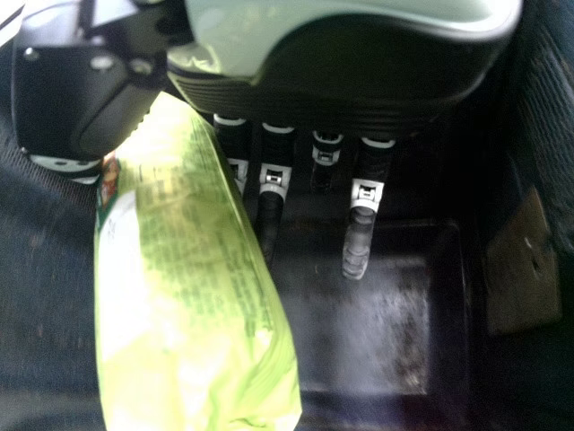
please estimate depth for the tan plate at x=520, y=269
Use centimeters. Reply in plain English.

From the viewpoint of this photo, the tan plate at x=520, y=269 is 14.7 centimeters away.

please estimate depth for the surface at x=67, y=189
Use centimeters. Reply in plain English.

From the viewpoint of this photo, the surface at x=67, y=189 is 22.3 centimeters away.

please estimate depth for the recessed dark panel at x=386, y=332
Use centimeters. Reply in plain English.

From the viewpoint of this photo, the recessed dark panel at x=386, y=332 is 28.4 centimeters away.

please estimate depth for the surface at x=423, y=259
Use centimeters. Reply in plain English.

From the viewpoint of this photo, the surface at x=423, y=259 is 29.7 centimeters away.

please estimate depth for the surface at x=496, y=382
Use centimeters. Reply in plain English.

From the viewpoint of this photo, the surface at x=496, y=382 is 17.6 centimeters away.

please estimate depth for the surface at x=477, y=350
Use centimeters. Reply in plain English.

From the viewpoint of this photo, the surface at x=477, y=350 is 22.6 centimeters away.

